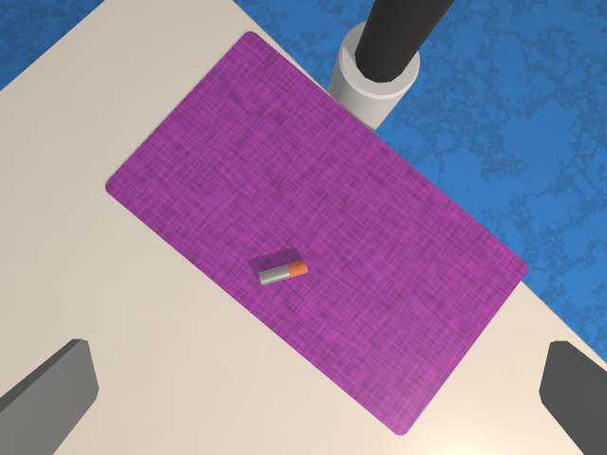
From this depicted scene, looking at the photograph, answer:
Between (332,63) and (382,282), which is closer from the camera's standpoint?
(382,282)

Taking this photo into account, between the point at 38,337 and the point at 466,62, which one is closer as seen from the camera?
the point at 38,337

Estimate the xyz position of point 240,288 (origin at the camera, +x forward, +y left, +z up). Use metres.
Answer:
(0.353, 0.067, -0.065)

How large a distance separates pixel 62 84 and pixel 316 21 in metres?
0.95

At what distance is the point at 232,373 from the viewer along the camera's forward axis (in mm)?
348

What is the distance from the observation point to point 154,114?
0.36 metres

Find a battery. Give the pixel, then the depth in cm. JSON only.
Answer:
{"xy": [283, 272], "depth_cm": 34.3}

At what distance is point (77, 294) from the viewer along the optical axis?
342 mm

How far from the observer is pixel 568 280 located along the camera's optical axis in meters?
1.09

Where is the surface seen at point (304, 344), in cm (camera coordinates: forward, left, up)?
(35.4, -0.2, -12.4)

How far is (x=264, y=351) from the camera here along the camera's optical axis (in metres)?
0.35

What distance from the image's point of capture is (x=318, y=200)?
365 mm

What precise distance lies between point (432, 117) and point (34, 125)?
105.6cm

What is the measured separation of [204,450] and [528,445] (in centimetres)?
34.9

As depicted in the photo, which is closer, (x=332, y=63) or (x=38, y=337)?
(x=38, y=337)

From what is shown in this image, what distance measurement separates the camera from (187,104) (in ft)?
1.19

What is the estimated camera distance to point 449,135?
3.590 feet

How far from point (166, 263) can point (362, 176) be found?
0.758ft
